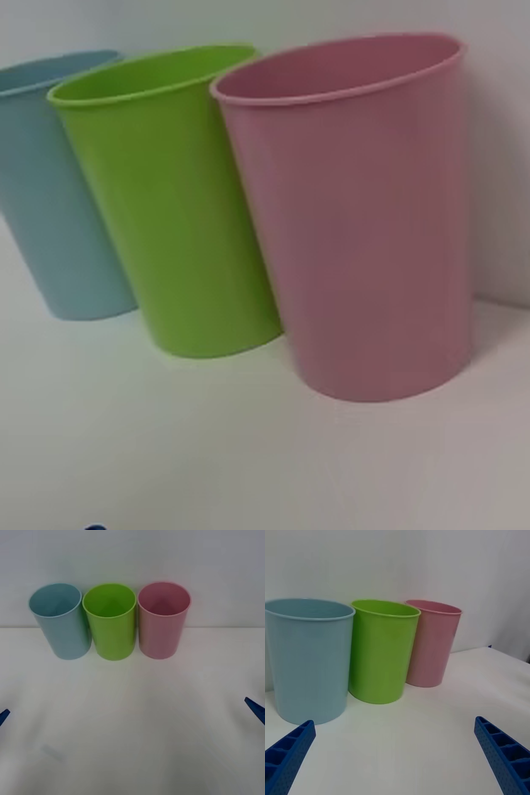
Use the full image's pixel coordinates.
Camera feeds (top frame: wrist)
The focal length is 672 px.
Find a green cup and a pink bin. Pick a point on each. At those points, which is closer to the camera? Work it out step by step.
Green cup: at (167, 201), depth ≈ 48.9 cm
Pink bin: at (354, 216), depth ≈ 40.5 cm
Comparison: 40.5 < 48.9
Answer: pink bin
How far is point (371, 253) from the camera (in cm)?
42.1
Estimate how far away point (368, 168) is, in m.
0.387
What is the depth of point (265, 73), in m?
0.480
